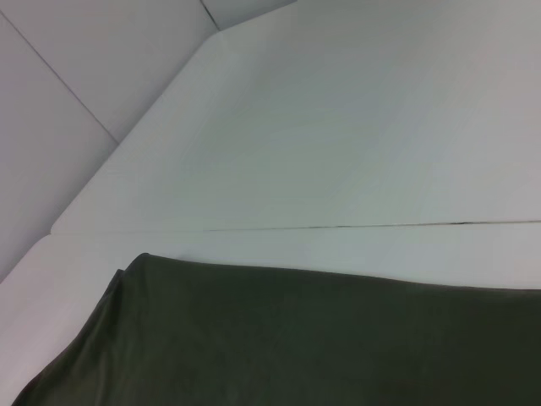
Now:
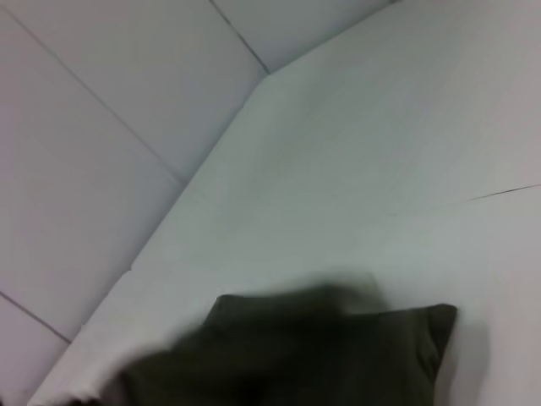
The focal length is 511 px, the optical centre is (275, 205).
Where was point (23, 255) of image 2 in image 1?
out of view
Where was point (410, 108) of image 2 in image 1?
[367, 104]
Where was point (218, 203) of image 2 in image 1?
[153, 172]
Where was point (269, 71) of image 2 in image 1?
[219, 27]
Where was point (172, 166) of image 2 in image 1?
[103, 121]
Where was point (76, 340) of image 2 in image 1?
out of view
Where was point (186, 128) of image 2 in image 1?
[122, 81]
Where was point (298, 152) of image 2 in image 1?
[245, 130]
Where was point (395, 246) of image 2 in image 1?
[341, 261]
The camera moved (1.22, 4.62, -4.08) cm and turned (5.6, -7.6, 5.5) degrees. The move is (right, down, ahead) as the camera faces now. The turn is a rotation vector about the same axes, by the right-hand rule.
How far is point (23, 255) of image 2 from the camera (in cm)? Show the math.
In image 1: out of view, so can't triangulate
Estimated depth: about 85.6 cm
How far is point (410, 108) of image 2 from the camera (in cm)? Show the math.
In image 1: (367, 104)
Lens distortion: small
With the camera's turn undone = (367, 104) rotated by (-5.6, 7.6, -5.5) degrees = (429, 141)
Disparity in y = 141 - 108 = 33 px
Pixels from centre = 141 - 205 = -64 px
Depth = (focal length * move down - pixels from centre * move ahead) / disparity = (511 * 4.62 - (-64) * (-4.08)) / 33 = (2360.82 - 261.12) / 33 = 2099.7 / 33 = 63.6 cm
